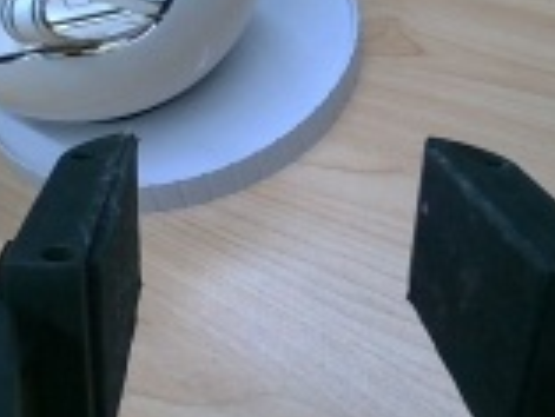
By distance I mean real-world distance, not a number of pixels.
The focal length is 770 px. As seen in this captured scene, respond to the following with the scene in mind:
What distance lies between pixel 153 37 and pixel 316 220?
87mm

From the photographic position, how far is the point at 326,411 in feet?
0.77

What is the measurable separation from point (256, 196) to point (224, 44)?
5.7 centimetres

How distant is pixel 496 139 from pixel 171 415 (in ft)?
0.50

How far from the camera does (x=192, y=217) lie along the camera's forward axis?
0.28 m

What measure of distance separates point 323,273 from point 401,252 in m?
0.03

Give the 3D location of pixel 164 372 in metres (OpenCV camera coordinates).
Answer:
(-0.037, 0.053, 0.247)

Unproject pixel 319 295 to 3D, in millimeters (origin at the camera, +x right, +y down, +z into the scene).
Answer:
(13, 28, 258)

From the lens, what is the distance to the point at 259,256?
0.27m

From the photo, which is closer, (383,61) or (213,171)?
(213,171)

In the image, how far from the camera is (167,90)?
0.891 ft

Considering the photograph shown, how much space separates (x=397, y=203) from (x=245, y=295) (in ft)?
0.21

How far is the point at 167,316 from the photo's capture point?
0.853 ft

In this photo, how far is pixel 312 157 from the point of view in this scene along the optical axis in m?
0.29

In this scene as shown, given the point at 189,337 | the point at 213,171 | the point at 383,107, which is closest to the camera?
the point at 189,337

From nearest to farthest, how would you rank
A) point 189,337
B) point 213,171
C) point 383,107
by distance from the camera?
1. point 189,337
2. point 213,171
3. point 383,107

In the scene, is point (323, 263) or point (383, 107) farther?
point (383, 107)

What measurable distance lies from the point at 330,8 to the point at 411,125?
6.6 centimetres

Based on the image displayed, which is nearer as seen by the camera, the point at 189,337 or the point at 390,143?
the point at 189,337

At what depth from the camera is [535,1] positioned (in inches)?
13.11

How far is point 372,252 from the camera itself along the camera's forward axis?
0.27 metres

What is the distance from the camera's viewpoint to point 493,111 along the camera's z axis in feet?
0.98

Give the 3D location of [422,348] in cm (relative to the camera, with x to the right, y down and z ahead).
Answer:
(4.4, 4.3, 24.3)
